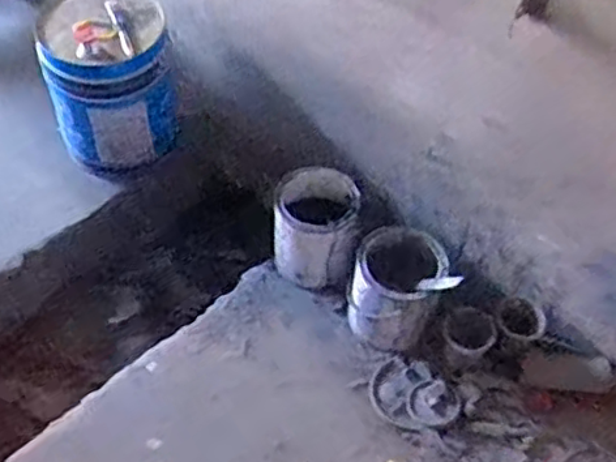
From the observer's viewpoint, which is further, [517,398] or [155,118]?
[155,118]

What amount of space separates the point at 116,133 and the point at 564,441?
119.2 centimetres

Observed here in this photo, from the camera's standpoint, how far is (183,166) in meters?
1.937

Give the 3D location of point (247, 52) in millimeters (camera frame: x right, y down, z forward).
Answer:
(-142, -419, 1837)

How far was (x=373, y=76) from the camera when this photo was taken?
1.591 m

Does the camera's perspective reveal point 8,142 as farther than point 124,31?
Yes

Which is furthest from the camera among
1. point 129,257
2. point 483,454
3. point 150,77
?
point 129,257

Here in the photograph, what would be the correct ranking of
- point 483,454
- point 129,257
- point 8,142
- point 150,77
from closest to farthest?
point 483,454
point 150,77
point 129,257
point 8,142

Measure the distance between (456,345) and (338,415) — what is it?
275 millimetres

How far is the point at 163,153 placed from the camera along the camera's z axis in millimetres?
1907

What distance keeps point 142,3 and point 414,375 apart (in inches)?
39.52

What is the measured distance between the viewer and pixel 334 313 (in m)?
1.692

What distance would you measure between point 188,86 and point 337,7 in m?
0.644

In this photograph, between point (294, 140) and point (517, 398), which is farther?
point (294, 140)

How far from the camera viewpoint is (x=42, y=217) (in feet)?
6.237

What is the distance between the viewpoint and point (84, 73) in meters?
1.693

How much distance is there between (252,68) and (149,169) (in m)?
0.352

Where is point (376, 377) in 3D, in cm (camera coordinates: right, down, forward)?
(14.0, 29.9, 158.9)

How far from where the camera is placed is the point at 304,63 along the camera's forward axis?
1728 mm

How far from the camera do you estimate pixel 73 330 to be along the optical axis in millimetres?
1912

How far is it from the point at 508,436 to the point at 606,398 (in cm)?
22.7

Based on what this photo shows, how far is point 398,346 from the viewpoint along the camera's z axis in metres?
1.572

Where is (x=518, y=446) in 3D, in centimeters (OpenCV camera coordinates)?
(43.0, 44.1, 159.0)
